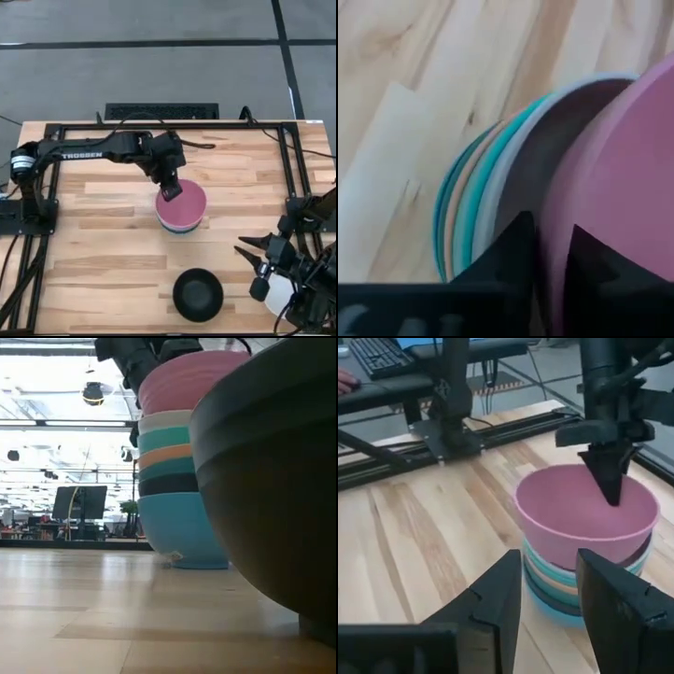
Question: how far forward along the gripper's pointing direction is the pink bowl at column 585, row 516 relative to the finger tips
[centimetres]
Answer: 24.9 cm

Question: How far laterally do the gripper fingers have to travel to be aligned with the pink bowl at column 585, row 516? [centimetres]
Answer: Right: 7.1 cm

